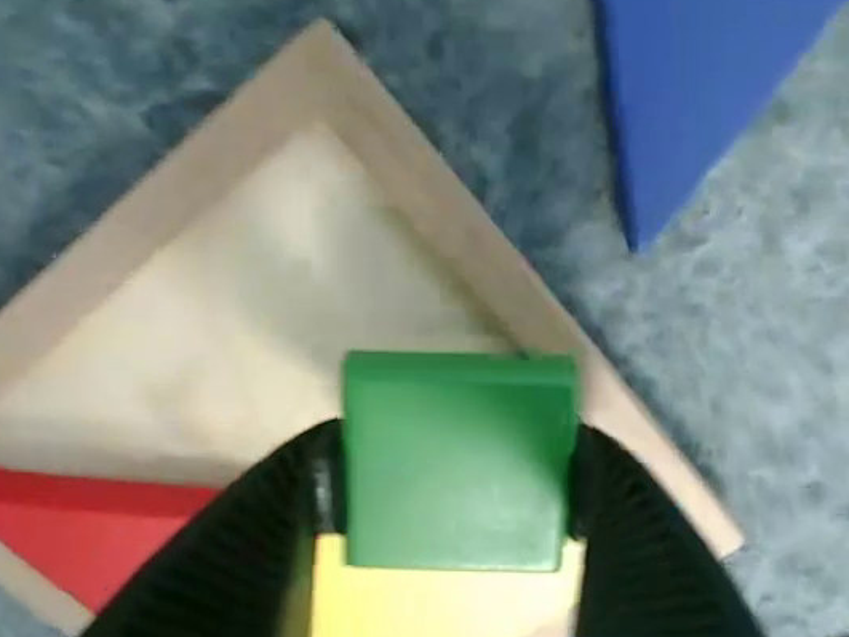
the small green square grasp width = 3.5 cm
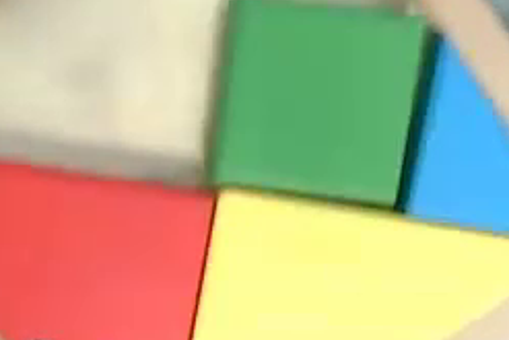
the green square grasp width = 3.6 cm
